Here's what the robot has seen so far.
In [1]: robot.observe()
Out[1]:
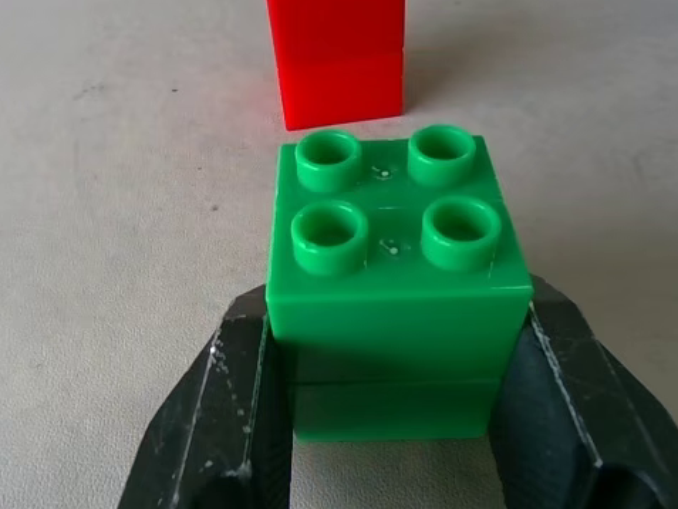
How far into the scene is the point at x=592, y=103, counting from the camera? Roughly 0.143 meters.
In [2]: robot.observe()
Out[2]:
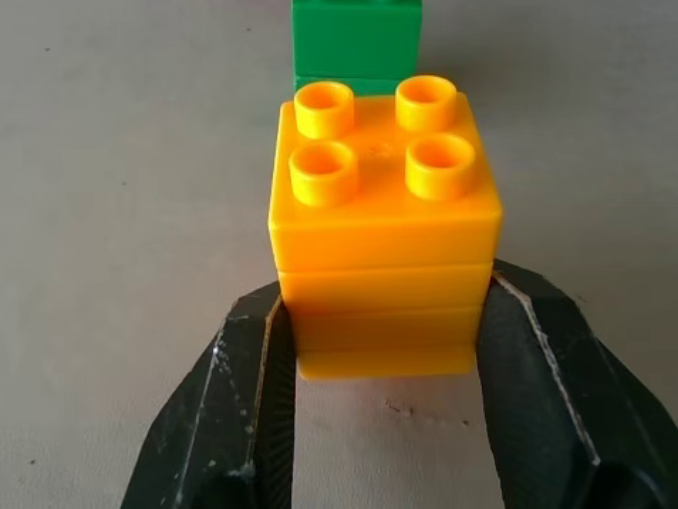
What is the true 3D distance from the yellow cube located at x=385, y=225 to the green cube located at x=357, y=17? Roughly 0.081 meters.
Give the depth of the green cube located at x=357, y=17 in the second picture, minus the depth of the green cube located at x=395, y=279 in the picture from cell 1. 0.069 meters.
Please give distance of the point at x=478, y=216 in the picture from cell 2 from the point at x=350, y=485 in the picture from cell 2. Roughly 0.052 meters.
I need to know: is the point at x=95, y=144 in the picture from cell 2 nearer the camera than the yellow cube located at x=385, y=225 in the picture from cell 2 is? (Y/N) N.
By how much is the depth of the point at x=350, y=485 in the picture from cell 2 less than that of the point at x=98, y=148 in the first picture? 0.051 meters.
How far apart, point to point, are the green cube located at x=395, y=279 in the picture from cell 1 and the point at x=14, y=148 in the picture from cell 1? Roughly 0.128 meters.
